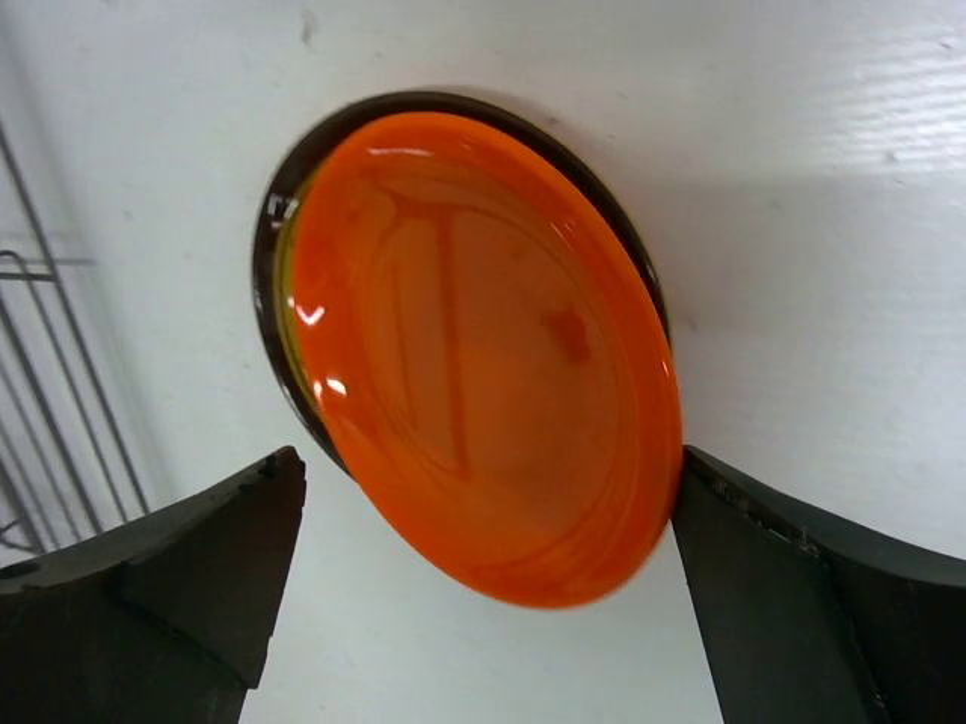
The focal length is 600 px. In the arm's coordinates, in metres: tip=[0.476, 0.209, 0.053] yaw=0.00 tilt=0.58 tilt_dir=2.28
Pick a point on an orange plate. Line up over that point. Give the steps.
Orange plate: pixel (485, 353)
Spot straight below the gripper: (540, 386)
Gap right in the image ≈ -0.019 m
Gap up in the image ≈ 0.007 m
Image right, in the arm's axes = (cos(yaw), sin(yaw)) = (cos(0.00), sin(0.00)) = (1.000, 0.000)
Image up, in the arm's axes = (-sin(yaw), cos(yaw)) = (0.000, 1.000)
Move = gap right * image right + gap up * image up = -0.019 * (1.000, 0.000) + 0.007 * (0.000, 1.000) = (-0.019, 0.007) m
Goal = tip + move = (0.476, 0.209) + (-0.019, 0.007) = (0.457, 0.216) m
Length of the move = sqrt((-0.019)^2 + 0.007^2) = 0.02025 m
Lined up before the move (within 0.02 m)? 0.02025 >= 0.02, so no
